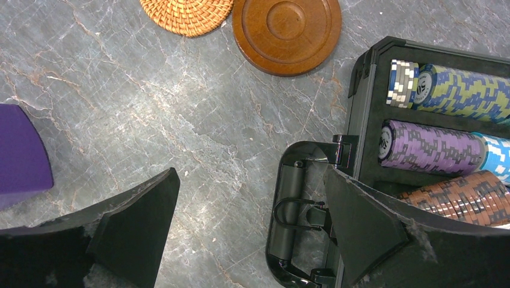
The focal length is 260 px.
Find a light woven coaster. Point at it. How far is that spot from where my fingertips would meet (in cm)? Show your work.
Where the fingertips would meet: at (251, 174), depth ≈ 15.0 cm
Light woven coaster: at (188, 17), depth ≈ 26.0 cm
Ahead = object depth − fingertip depth = 26.0 − 15.0 = 11.0 cm
Right of the fingertips ≈ -6.4 cm
Down from the fingertips ≈ -14.5 cm
Straight-line distance = √(ahead² + right² + down²) = √(11.0² + (-6.4)² + (-14.5)²) = 19.3 cm
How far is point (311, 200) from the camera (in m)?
0.241
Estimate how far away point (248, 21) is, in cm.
25.8
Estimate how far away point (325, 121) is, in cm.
26.8
